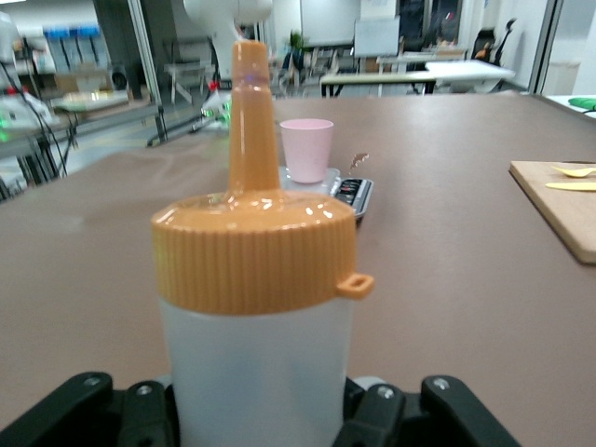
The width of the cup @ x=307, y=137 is 6.6 cm.
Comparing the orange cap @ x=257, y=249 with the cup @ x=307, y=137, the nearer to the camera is the orange cap.
